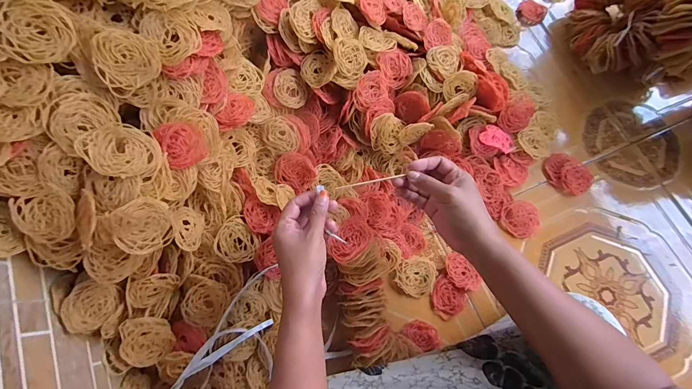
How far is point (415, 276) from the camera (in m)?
0.509
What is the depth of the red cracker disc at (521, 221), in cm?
54.0
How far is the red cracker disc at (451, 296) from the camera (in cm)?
51.2
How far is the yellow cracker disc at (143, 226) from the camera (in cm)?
35.5
